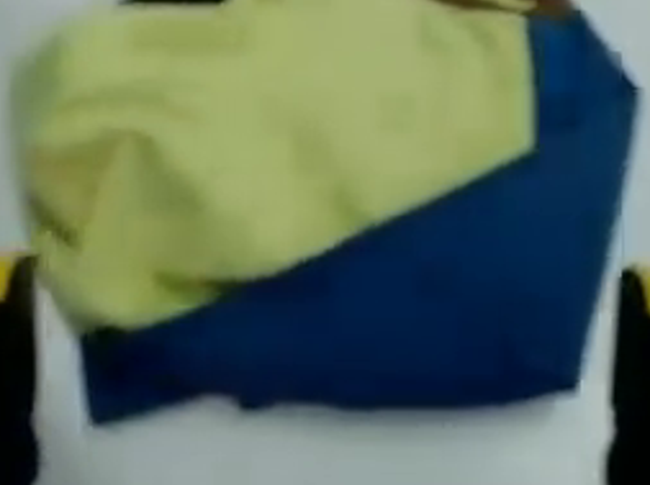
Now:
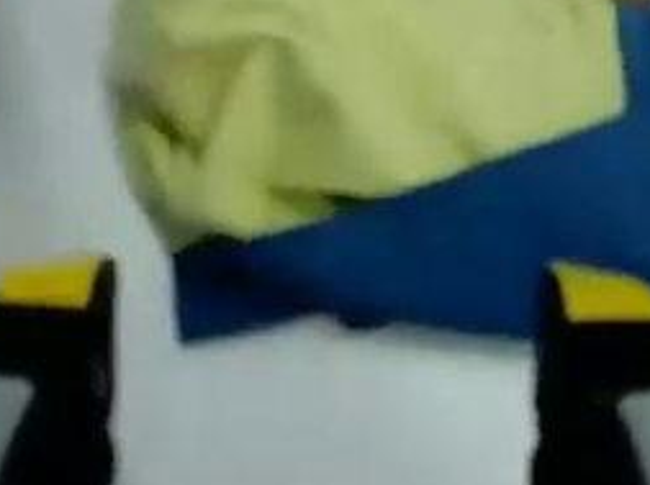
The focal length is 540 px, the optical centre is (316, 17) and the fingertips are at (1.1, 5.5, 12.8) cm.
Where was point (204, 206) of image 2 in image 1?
[91, 301]
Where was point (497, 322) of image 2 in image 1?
[400, 388]
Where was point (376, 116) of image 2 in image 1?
[255, 192]
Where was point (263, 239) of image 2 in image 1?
[151, 329]
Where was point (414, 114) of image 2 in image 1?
[299, 182]
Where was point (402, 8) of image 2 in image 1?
[290, 66]
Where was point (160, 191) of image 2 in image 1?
[56, 284]
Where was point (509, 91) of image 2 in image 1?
[405, 140]
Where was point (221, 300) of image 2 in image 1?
[124, 385]
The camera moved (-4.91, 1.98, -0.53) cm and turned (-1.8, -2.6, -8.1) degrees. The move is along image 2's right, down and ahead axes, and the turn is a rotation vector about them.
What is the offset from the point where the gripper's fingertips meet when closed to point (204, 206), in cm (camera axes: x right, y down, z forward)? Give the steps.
Same point in image 1: (91, 301)
Lens distortion: too large to triangulate
Depth by eye ≈ 18.1 cm
Right of the camera ≈ -4.0 cm
Down from the camera ≈ 6.7 cm
From the fingertips = (right, down, depth) - fingertips = (-4.0, 6.7, 18.1) - (1.1, 5.5, 12.8) = (-5.1, 1.2, 5.3) cm
Would closing now pinch that exact spot? no
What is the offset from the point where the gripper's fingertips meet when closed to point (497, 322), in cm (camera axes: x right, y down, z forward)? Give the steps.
Same point in image 1: (400, 388)
Lens distortion: too large to triangulate
Depth by eye ≈ 15.4 cm
Right of the camera ≈ 6.1 cm
Down from the camera ≈ 10.3 cm
From the fingertips = (right, down, depth) - fingertips = (6.1, 10.3, 15.4) - (1.1, 5.5, 12.8) = (5.0, 4.8, 2.6) cm
Would closing now pinch that exact spot? no
